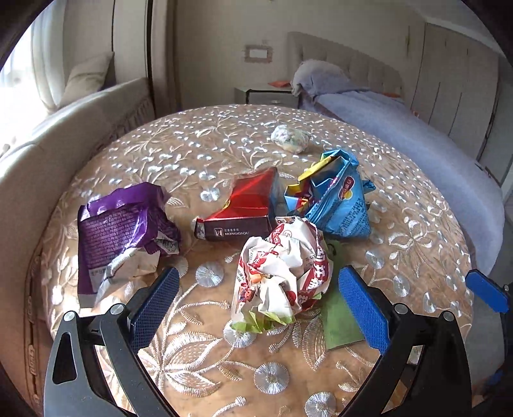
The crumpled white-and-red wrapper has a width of 2.3 inches.
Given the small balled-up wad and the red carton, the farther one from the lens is the small balled-up wad.
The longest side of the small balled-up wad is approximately 2.5 inches.
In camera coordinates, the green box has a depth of 4.3 inches.
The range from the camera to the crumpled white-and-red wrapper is 4.2 inches.
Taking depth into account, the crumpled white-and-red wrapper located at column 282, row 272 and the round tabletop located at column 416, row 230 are 8.9 inches apart.
